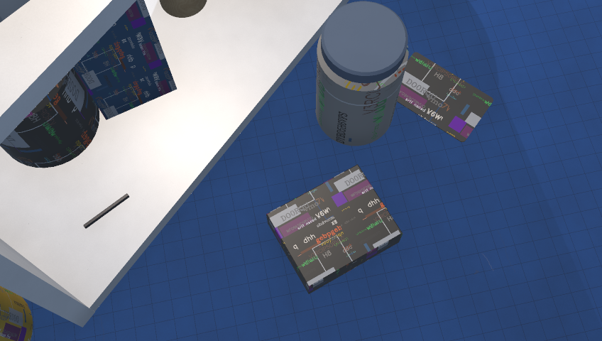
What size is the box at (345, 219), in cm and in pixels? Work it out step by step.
Real size ≈ 8.9 cm
Edges: (286, 254), (380, 200)
Size in pixels = √((380 − 286)² + (254 − 200)²) = 108 px
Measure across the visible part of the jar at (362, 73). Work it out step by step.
Real size ≈ 6.5 cm
Edges: (317, 72), (403, 74)
Size in pixels = √((403 − 317)² + (74 − 72)²) = 86 px
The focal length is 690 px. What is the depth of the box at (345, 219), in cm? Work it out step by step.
Depth = focal length × real size / size in pixels = 690 × 8.9 / 108 = 56.9 cm
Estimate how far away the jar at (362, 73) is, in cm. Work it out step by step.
Depth = focal length × real size / size in pixels = 690 × 6.5 / 86 = 52.2 cm
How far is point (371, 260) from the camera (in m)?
0.578
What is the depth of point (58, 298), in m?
0.490
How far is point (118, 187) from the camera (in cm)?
58.8
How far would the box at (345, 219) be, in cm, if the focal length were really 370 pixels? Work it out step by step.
Depth = focal length × real size / size in pixels = 370 × 8.9 / 108 = 30.5 cm
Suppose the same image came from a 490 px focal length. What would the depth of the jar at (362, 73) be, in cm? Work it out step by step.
Depth = focal length × real size / size in pixels = 490 × 6.5 / 86 = 37.0 cm
